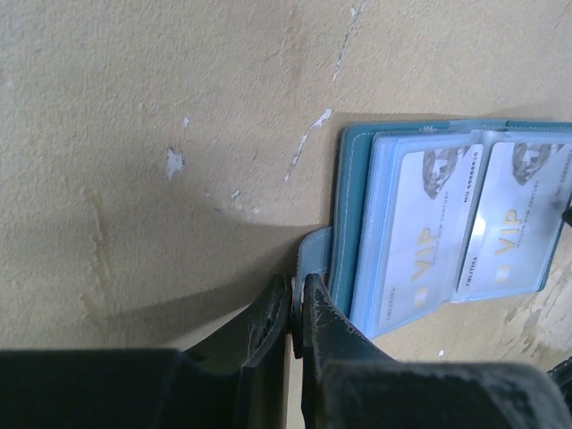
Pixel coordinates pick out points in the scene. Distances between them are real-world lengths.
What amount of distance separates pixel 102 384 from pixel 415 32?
0.155 m

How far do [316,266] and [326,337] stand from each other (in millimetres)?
71

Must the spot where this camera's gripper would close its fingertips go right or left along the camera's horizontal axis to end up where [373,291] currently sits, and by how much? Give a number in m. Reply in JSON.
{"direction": "right", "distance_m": 0.033}

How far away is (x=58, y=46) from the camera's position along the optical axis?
95 mm

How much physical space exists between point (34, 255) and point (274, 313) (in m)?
0.066

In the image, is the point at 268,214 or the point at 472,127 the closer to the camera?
the point at 268,214

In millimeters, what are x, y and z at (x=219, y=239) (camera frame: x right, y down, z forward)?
(-22, 8, 133)

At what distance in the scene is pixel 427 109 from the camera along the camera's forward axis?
16.1cm

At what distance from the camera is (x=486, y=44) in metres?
0.166

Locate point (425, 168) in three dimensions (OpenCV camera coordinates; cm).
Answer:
(5.8, -1.9, 15.3)

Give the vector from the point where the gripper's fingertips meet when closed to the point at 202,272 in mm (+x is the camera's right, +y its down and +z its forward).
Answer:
(-33, -7, -14)

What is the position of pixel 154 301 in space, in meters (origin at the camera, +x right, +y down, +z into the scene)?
(-0.043, 0.029, 0.129)

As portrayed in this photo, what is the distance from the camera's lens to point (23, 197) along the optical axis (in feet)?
0.335

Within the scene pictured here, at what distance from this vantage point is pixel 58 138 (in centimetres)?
10.1

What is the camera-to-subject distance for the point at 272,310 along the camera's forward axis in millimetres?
103

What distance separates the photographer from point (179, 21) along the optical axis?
10.5cm

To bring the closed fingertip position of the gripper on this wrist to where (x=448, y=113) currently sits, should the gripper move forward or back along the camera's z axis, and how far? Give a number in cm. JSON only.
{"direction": "forward", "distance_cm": 2.0}

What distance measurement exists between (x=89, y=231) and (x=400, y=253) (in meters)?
0.118

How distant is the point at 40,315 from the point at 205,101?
0.253 ft

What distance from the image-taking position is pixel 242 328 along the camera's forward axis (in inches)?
3.54

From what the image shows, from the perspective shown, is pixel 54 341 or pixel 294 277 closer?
pixel 54 341

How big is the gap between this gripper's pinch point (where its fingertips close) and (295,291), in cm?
0.4

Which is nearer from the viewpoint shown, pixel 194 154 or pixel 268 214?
pixel 194 154

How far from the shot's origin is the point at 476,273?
19.6 cm

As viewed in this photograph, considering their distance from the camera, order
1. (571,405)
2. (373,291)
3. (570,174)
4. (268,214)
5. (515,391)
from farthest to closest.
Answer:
(571,405) → (570,174) → (373,291) → (268,214) → (515,391)

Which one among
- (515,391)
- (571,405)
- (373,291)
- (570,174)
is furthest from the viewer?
(571,405)

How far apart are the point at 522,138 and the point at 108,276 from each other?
0.589 ft
